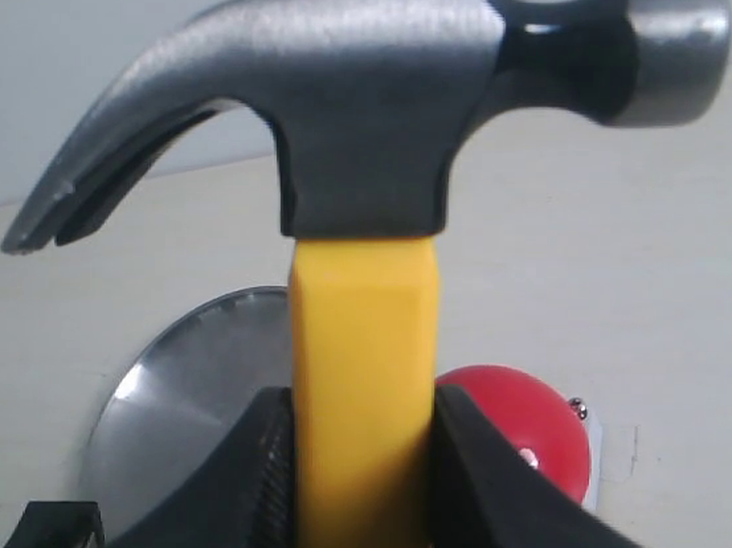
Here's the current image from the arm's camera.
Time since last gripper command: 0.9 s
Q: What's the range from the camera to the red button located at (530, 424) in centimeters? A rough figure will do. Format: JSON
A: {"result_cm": 29}
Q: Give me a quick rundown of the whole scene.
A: A claw hammer with a yellow handle and dark head is held up close to the camera, between dark gripper fingers. Behind it on a pale surface are a round, shiny grey disc on the left and a red domed object on the right.
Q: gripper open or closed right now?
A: Closed around an object
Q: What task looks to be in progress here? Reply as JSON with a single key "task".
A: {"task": "holding or moving a hammer above a table"}
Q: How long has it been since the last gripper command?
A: 0.9 s
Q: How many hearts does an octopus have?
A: Three
